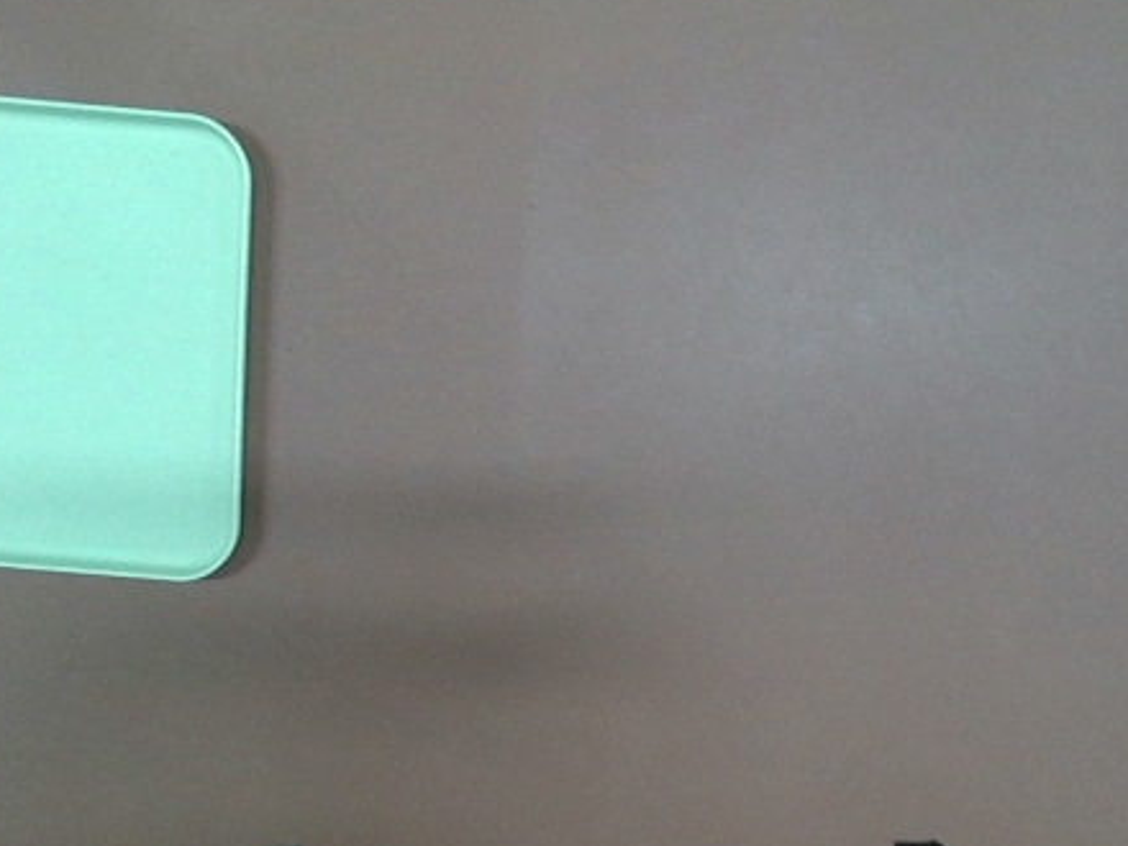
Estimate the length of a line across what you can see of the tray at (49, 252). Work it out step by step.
True size: about 26.8 cm
Edges: (32, 568), (47, 102)
Size in pixels = sqrt((47 - 32)^2 + (568 - 102)^2) = 466 px
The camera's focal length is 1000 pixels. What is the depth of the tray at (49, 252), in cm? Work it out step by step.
Depth = focal length * true size / size in pixels = 1000 * 26.8 / 466 = 57.5 cm
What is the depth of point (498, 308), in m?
0.573
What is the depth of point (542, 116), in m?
0.560
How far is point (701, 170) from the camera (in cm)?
56.4
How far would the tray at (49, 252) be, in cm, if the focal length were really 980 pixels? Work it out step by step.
Depth = focal length * true size / size in pixels = 980 * 26.8 / 466 = 56.4 cm
